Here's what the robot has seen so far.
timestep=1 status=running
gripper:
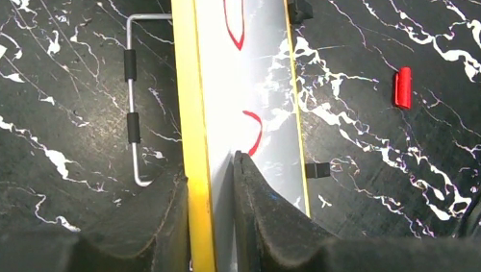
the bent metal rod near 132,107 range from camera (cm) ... 36.2
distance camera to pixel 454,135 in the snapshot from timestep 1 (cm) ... 44.8
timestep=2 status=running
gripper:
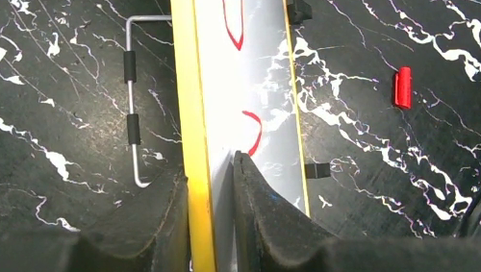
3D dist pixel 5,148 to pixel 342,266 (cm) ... 36.3
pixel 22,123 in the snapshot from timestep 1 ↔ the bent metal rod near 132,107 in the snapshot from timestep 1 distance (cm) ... 9.2
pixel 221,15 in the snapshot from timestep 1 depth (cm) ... 15.1
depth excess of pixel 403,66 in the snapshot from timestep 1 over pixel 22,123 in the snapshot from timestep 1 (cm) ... 9.7
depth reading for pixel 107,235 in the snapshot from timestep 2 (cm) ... 7.7
